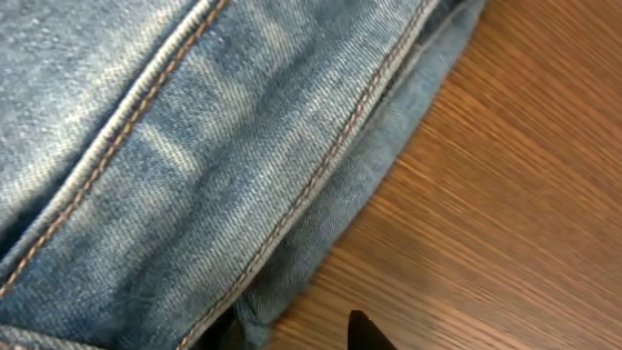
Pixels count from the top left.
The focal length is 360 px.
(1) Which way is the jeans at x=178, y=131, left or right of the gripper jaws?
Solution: left
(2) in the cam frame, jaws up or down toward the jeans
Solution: up
